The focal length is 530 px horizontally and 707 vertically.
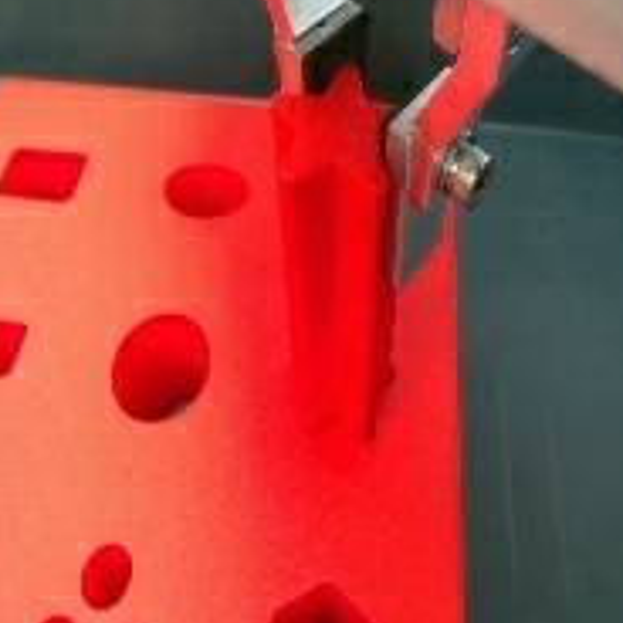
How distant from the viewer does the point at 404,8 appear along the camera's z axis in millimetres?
298

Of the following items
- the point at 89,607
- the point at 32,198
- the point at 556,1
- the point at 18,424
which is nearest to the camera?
the point at 556,1

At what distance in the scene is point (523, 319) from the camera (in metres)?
0.27

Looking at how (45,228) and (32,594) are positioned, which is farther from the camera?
(45,228)

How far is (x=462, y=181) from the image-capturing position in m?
0.11

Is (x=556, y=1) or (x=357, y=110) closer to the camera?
(x=556, y=1)

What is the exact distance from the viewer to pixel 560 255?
285mm

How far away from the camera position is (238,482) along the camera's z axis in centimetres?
17.7

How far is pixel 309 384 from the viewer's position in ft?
0.55

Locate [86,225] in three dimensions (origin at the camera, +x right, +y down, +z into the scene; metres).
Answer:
(-0.095, -0.027, 0.229)

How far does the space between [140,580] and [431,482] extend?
96mm

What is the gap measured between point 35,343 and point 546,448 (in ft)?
0.71

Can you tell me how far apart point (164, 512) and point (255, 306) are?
0.222 feet

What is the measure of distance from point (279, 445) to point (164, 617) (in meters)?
0.05

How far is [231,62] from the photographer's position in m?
0.33

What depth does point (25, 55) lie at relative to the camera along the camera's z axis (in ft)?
1.15

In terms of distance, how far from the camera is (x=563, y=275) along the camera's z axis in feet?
0.92

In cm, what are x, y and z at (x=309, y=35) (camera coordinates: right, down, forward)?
(0.0, -5.0, 12.7)

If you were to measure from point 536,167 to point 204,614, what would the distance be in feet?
0.88

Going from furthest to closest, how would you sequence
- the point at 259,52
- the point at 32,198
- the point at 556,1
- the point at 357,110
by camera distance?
the point at 259,52
the point at 32,198
the point at 357,110
the point at 556,1

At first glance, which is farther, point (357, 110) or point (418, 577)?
point (418, 577)

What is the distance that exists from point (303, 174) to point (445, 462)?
0.10 m

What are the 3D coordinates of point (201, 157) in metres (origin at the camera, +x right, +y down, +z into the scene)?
(-0.051, -0.053, 0.248)
